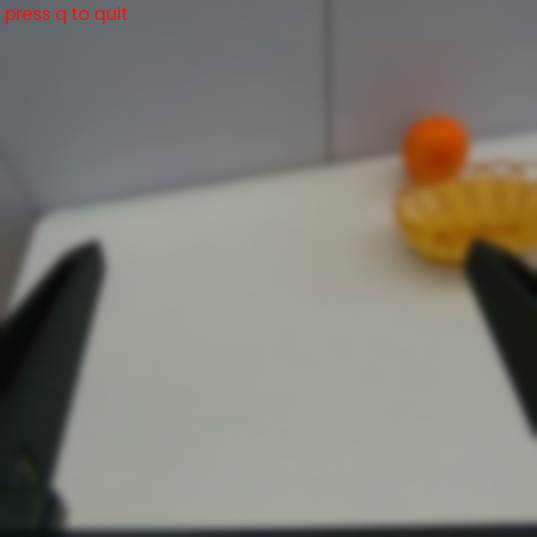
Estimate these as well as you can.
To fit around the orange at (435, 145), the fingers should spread 7.3cm.
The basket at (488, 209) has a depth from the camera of 51.6cm.
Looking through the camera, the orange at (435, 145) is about 54.2cm away.
